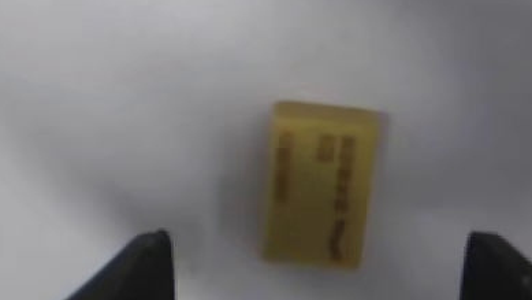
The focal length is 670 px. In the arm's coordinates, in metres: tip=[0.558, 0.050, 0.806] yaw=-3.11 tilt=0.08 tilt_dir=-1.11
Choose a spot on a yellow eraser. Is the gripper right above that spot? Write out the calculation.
Yellow eraser: pixel (323, 145)
Going straight down, the gripper lands at: (315, 222)
Gap right in the picture ~ 0.002 m
Gap up in the picture ~ 0.017 m
Picture right, in the arm's axes = (cos(yaw), sin(yaw)) = (cos(-3.11), sin(-3.11)) = (-1.000, -0.032)
Picture up, in the arm's axes = (-sin(yaw), cos(yaw)) = (0.032, -1.000)
Move = gap right * picture right + gap up * picture up = 0.002 * (-1.000, -0.032) + 0.017 * (0.032, -1.000) = (-0.001, -0.017) m
Goal = tip + move = (0.558, 0.050) + (-0.001, -0.017) = (0.557, 0.033) m
Length of the move = sqrt((-0.001)**2 + (-0.017)**2) = 0.017 m
Lined up (within 0.02 m)? 0.017 < 0.02, so yes
